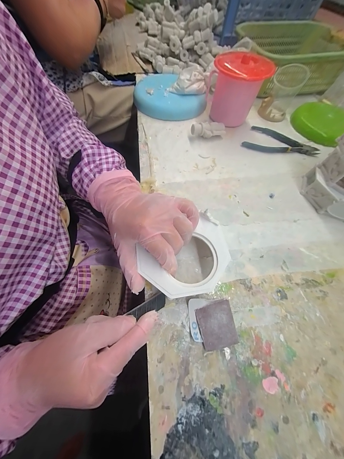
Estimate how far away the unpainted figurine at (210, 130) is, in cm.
34.0
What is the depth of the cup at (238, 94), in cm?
33.9
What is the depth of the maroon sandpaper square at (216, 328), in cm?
19.0
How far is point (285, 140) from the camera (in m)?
0.345
